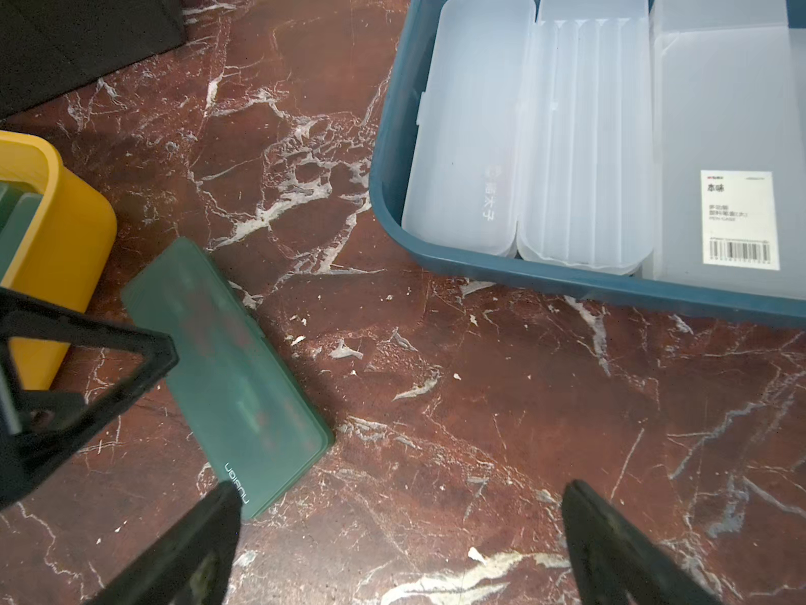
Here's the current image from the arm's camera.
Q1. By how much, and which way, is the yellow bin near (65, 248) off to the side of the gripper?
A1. 10.3 in to the left

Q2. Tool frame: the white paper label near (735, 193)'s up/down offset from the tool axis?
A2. 2.1 in up

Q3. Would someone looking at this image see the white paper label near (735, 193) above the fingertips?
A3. yes

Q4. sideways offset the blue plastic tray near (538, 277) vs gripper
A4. 2.9 in to the right

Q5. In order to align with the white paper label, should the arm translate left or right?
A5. right

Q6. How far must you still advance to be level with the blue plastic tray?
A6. 4.3 in

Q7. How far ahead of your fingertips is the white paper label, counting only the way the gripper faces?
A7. 5.4 in

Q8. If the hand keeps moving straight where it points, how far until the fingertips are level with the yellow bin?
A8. 7.6 in

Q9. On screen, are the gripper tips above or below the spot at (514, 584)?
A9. above

